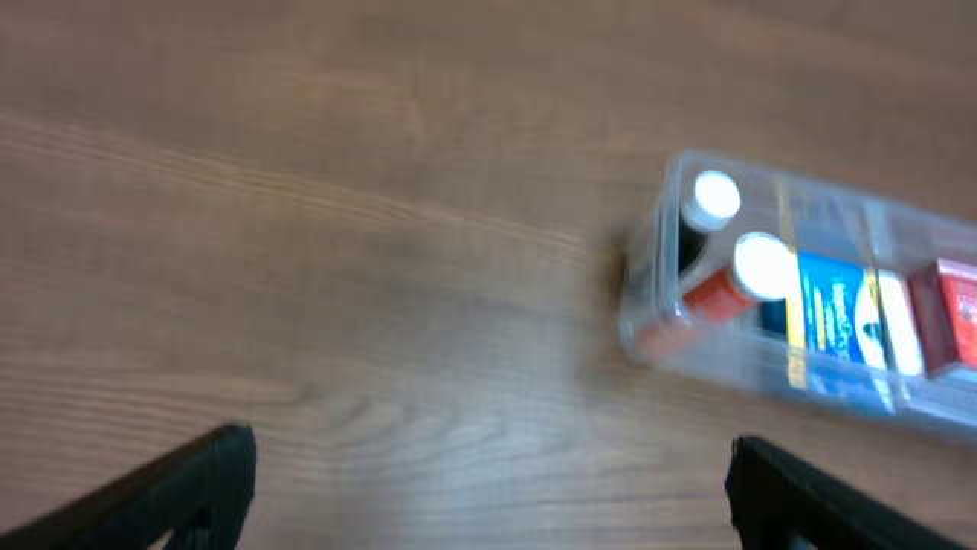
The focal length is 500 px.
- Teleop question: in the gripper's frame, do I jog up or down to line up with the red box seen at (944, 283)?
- Down
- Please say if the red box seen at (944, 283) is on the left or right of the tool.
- Right
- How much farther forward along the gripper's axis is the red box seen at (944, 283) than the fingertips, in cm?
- 25.2 cm
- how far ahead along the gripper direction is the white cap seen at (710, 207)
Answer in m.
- 0.213 m
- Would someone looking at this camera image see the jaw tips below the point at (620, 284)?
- Yes
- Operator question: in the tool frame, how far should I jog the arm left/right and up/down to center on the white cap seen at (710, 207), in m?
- Right by 0.132 m; down by 0.021 m
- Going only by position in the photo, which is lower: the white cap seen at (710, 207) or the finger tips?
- The finger tips
